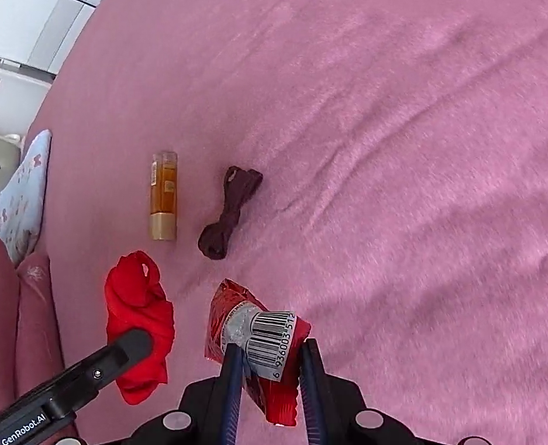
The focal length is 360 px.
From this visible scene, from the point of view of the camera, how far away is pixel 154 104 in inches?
21.86

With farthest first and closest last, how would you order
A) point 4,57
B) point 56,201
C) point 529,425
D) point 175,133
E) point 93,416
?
point 4,57 → point 56,201 → point 93,416 → point 175,133 → point 529,425

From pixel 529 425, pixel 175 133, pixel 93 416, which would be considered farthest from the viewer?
pixel 93 416

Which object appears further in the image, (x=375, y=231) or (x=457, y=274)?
(x=375, y=231)

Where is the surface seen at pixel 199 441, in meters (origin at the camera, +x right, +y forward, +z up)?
(-0.017, 0.068, -0.049)

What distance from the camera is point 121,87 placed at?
69.1 centimetres

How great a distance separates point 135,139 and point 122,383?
46.9 cm

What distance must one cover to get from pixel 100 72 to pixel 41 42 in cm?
183.2

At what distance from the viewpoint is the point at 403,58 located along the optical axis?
0.884 ft

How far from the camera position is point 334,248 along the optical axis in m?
0.28

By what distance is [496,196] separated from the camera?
0.672 ft

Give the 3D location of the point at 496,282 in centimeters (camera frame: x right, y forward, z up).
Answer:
(14.0, 19.3, -3.4)

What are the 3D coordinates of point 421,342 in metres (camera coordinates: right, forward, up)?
(0.100, 0.217, -0.079)

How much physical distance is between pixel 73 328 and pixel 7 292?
0.704 feet

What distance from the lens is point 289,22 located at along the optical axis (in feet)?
1.23

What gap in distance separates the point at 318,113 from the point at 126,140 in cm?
41.8

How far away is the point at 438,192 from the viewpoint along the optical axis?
23.3 cm

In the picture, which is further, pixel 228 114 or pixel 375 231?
pixel 228 114

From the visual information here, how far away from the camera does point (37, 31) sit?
1.86 meters

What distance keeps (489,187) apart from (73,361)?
2.543 feet

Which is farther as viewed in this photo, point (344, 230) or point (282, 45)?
point (282, 45)

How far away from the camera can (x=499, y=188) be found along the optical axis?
0.20m

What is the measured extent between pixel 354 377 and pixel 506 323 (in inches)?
4.69
